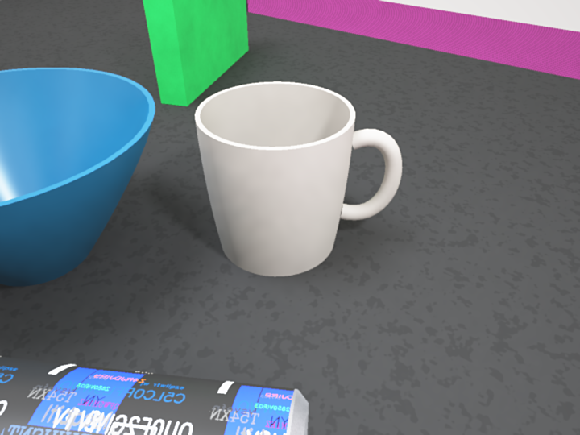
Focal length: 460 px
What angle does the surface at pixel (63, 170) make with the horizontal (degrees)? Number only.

56

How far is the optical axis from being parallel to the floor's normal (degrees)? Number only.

53

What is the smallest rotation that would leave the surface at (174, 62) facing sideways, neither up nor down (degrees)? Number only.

0

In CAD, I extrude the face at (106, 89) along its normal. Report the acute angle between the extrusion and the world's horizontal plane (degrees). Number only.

23

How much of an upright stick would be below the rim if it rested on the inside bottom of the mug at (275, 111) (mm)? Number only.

88

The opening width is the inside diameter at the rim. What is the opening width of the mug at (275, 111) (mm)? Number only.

83

